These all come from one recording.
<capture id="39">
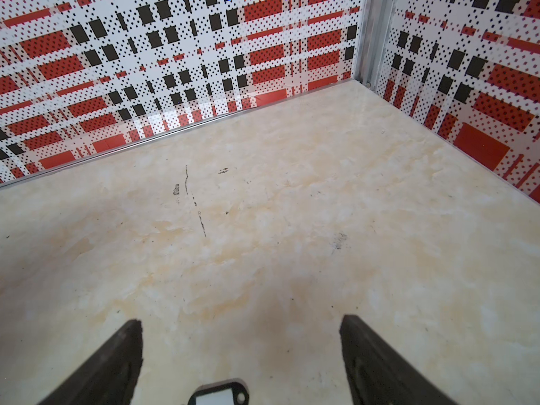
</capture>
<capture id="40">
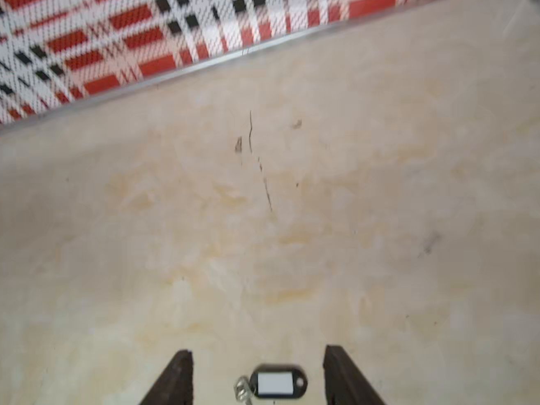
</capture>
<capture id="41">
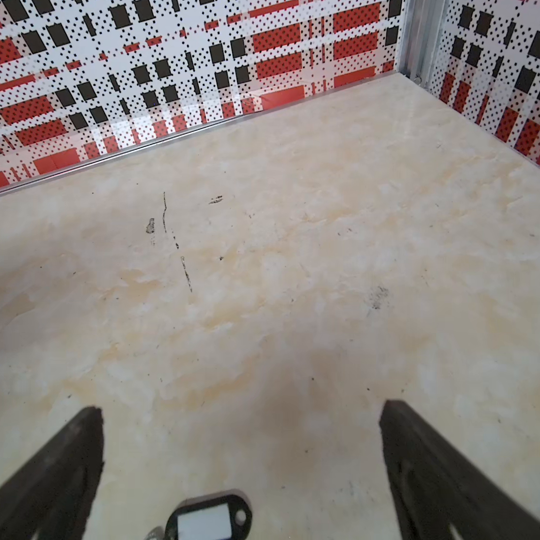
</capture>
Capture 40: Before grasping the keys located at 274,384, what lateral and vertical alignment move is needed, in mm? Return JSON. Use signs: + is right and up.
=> {"right_mm": 17, "up_mm": -140}
